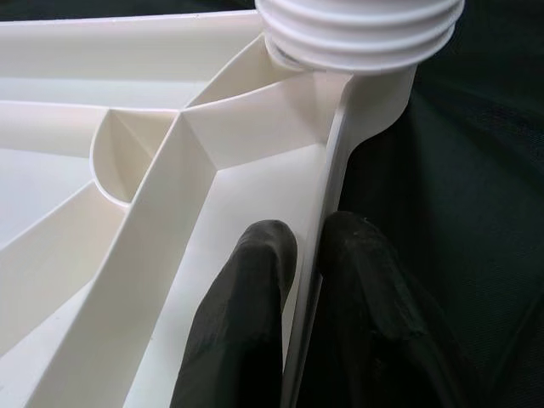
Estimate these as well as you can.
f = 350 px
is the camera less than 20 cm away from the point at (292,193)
Yes
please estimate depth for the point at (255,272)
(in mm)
66 mm
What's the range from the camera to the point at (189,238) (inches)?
6 in
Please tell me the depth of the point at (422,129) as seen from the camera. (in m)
0.14 m
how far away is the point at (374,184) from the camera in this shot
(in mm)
132 mm
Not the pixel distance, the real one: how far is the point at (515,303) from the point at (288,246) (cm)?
7 cm
